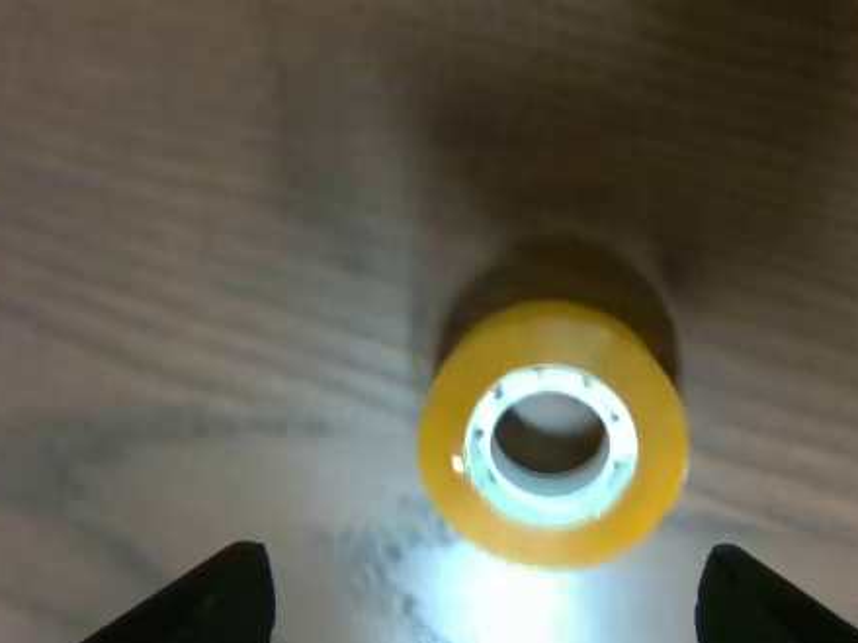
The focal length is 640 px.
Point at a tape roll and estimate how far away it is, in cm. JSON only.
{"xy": [550, 518], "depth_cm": 13.4}
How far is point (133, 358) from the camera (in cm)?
15.3
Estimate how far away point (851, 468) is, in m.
0.14
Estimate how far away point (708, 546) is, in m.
0.15
